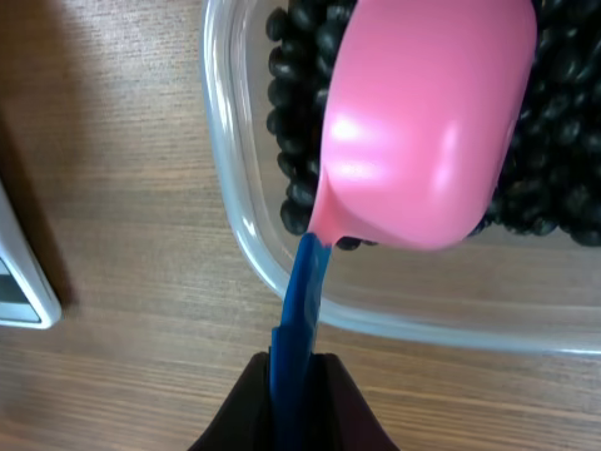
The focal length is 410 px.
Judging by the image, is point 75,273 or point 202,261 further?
point 75,273

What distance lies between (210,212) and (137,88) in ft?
0.22

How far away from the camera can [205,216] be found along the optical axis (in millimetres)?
211

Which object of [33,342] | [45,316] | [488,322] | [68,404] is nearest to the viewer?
[488,322]

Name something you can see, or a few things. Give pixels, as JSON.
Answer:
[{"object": "clear tub", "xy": [236, 238]}, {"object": "pink scoop", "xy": [427, 125]}]

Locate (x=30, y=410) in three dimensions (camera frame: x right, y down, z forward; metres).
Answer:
(-0.234, 0.160, 0.347)

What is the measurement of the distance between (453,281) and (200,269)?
0.13m

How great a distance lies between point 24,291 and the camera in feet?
0.80

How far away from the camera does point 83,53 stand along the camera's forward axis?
0.19 meters

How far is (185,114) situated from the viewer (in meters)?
0.19

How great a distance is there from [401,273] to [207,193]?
0.10 m

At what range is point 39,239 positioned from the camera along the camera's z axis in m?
0.25

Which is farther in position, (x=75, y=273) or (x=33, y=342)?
(x=33, y=342)

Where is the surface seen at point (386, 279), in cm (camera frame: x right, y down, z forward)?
(4.2, 2.7, 20.0)

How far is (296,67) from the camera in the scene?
0.12m

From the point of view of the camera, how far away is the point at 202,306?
0.24 metres

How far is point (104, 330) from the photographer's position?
27.2 cm

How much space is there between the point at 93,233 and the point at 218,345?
10.0cm
